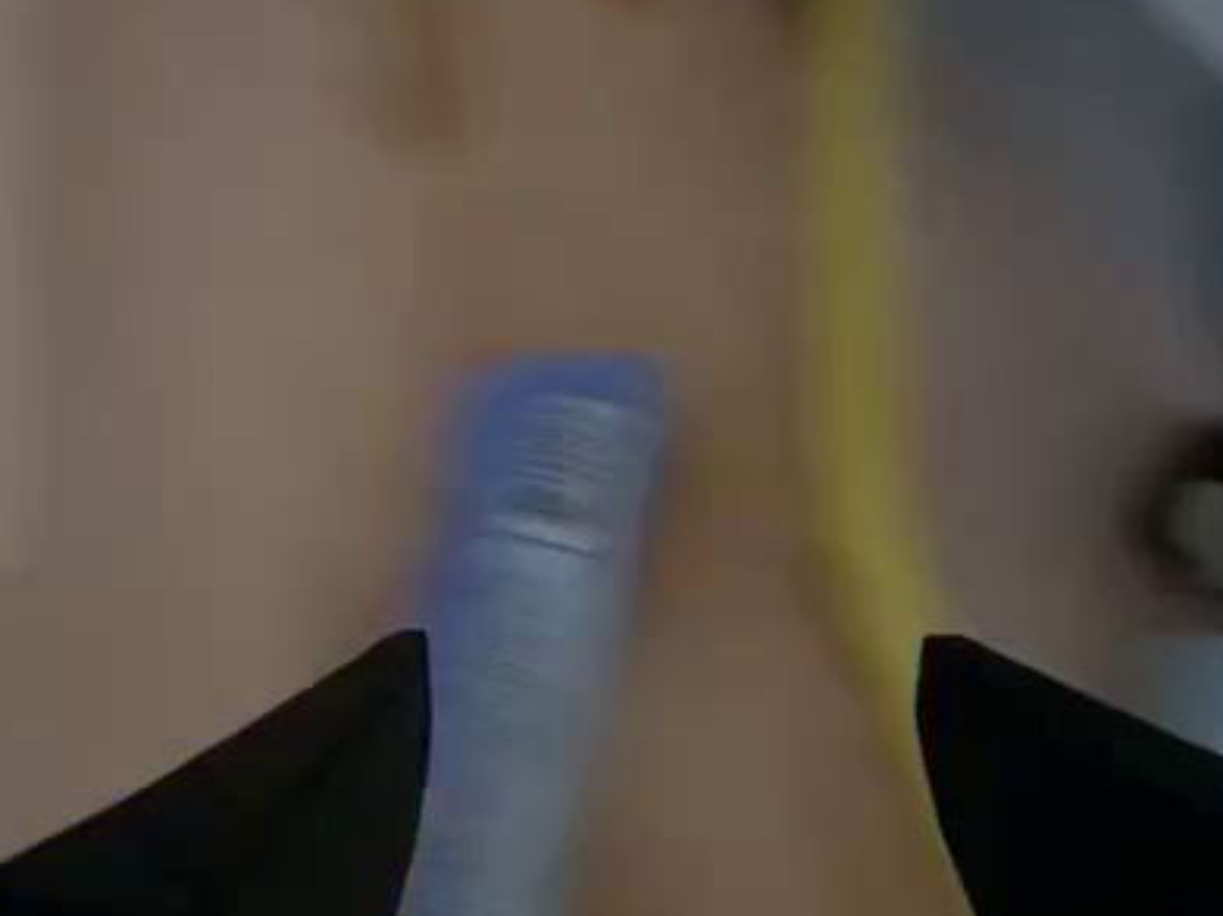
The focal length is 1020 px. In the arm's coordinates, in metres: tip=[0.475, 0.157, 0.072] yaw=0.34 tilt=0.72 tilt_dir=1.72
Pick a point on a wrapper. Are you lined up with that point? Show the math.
Wrapper: at (514, 642)
Spot straight below the gripper: (567, 749)
Offset right in the image ≈ -0.010 m
Offset up in the image ≈ 0.015 m
Image right, in the arm's axes = (cos(yaw), sin(yaw)) = (cos(0.34), sin(0.34)) = (0.943, 0.333)
Image up, in the arm's axes = (-sin(yaw), cos(yaw)) = (-0.333, 0.943)
Move = offset right * image right + offset up * image up = -0.010 * (0.943, 0.333) + 0.015 * (-0.333, 0.943) = (-0.014, 0.011) m
Target = tip + move = (0.475, 0.157) + (-0.014, 0.011) = (0.461, 0.168) m
Length of the move = sqrt((-0.014)^2 + 0.011^2) = 0.018 m
Lined up (within 0.02 m)? 0.018 < 0.02, so yes
